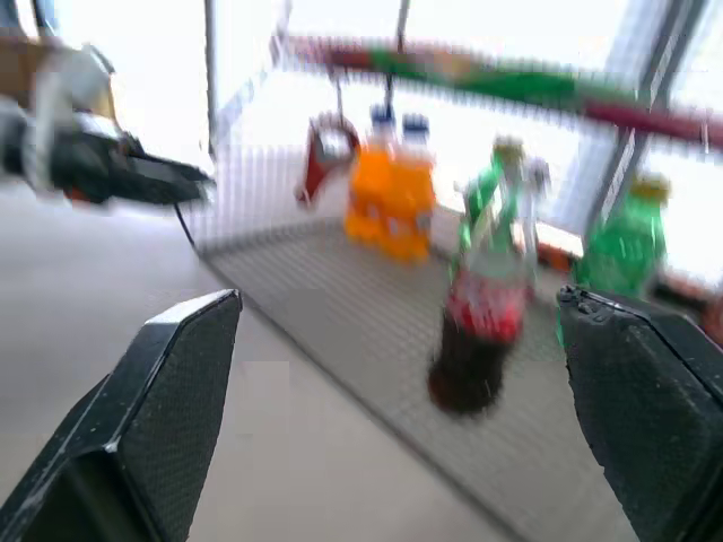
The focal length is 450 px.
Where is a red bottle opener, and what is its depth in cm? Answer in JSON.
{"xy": [322, 163], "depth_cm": 41.7}
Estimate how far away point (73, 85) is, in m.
0.323
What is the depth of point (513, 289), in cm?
27.1
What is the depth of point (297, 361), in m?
0.343
